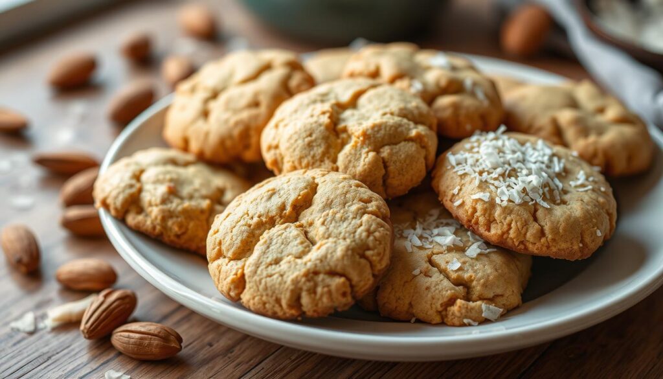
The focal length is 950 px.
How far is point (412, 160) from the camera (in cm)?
30.7
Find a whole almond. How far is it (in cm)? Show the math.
Position in the image: (146, 341)
Endpoints: (111, 337), (181, 344)
Size in pixels = √((181 - 111)² + (344 - 337)²) = 70 px
Real size ≈ 2.3 cm
Distance from the camera = focal length · real size / size in pixels = 950 · 2.3 / 70 = 31.2 cm
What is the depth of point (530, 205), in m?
0.299
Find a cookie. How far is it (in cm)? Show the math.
Position in the image: (526, 194)
Endpoints: (436, 164), (614, 226)
Size in pixels = √((614 - 436)² + (226 - 164)²) = 188 px
Real size ≈ 6.0 cm
Distance from the camera = focal length · real size / size in pixels = 950 · 6.0 / 188 = 30.3 cm
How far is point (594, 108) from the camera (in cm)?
35.7
